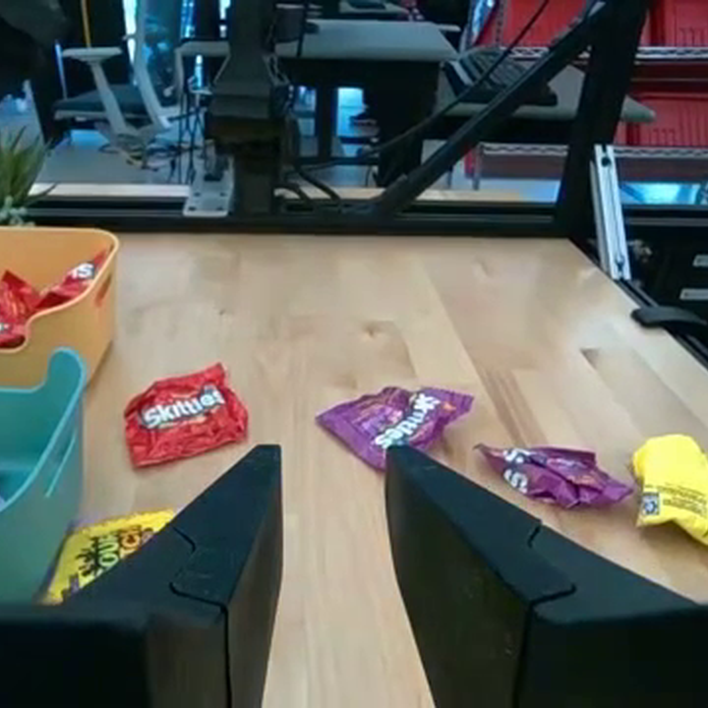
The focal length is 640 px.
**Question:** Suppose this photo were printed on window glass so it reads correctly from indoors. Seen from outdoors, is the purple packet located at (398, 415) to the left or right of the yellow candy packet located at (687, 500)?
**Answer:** Right.

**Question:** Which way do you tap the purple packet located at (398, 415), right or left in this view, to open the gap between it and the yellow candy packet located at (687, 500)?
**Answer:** Left.

